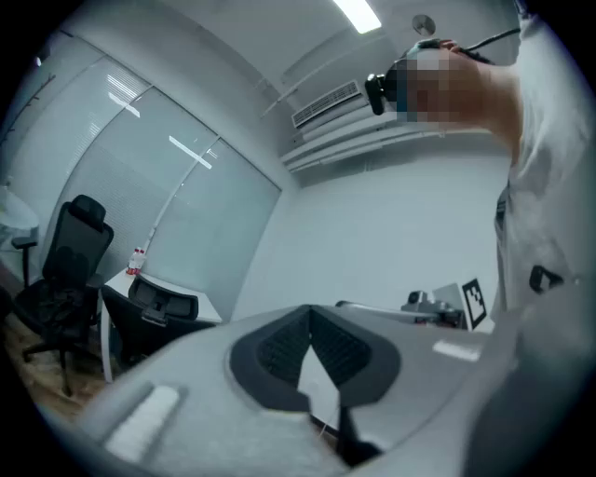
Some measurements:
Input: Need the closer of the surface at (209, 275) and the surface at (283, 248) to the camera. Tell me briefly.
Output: The surface at (209, 275) is in front.
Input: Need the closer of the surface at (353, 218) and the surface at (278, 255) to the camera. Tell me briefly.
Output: The surface at (353, 218) is in front.
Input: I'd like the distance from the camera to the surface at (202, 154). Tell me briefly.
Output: The surface at (202, 154) sits about 1.19m away.
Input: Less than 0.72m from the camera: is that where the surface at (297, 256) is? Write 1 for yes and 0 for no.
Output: 0
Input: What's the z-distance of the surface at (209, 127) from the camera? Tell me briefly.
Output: 1.18m from the camera.
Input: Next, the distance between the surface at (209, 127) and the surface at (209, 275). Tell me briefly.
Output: That's roughly 1.64m.
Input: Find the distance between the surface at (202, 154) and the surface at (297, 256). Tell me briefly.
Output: 1.51m
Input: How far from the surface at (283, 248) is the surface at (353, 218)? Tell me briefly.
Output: 0.84m or so.
